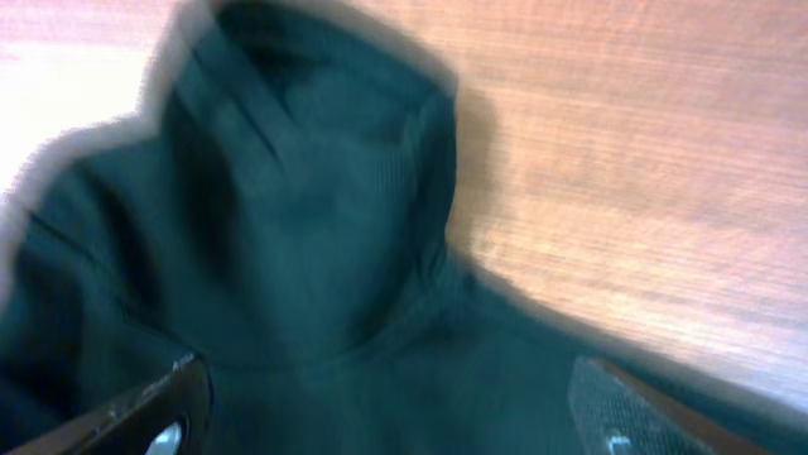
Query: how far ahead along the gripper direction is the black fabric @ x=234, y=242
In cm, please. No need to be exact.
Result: 7 centimetres
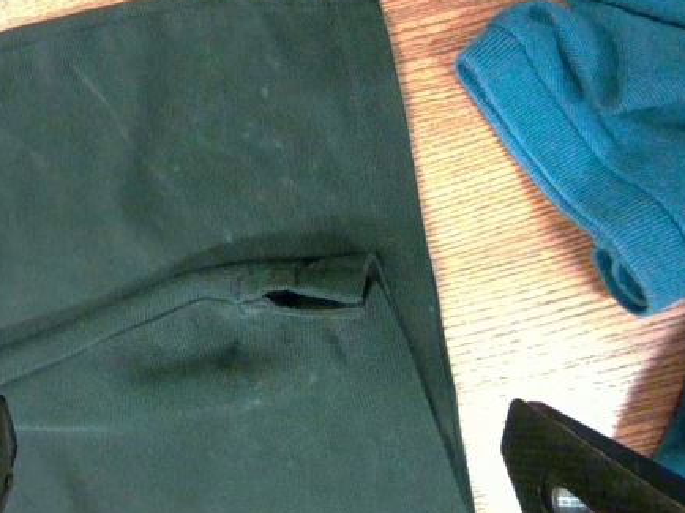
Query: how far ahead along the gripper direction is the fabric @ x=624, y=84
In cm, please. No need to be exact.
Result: 11 centimetres
